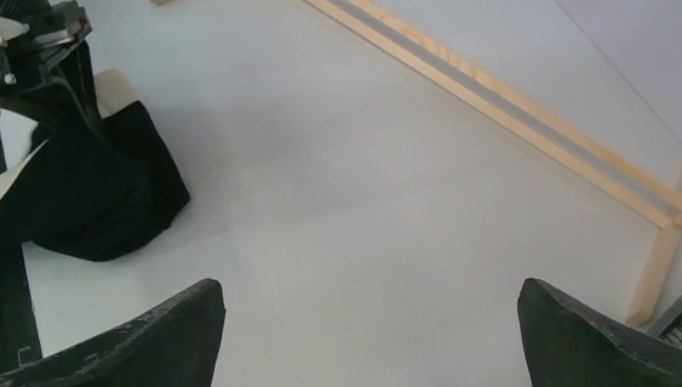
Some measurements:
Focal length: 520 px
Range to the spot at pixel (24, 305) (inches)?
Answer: 15.1 in
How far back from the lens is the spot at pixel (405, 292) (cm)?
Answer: 43.1 cm
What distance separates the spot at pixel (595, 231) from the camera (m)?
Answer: 0.504 m
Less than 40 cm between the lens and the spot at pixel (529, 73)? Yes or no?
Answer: No
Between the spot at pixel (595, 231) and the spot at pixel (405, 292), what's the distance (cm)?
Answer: 21.9 cm
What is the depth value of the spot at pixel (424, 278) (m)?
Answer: 0.442 m
